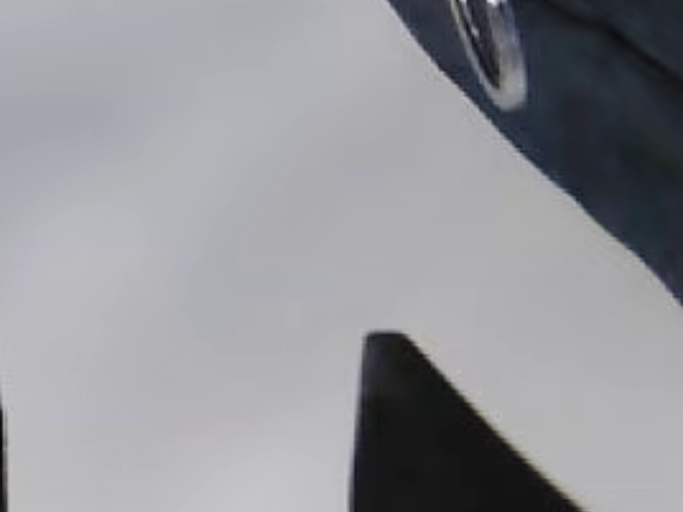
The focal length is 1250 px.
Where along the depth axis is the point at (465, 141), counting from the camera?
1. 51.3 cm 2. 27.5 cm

2

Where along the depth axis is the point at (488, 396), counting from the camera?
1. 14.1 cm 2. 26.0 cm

2

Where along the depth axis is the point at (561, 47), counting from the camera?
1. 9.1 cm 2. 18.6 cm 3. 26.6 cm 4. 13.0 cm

2

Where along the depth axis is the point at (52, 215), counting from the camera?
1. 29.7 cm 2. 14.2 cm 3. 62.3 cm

1

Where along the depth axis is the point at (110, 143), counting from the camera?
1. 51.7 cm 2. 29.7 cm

2

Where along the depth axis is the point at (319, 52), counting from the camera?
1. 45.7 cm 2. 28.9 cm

2

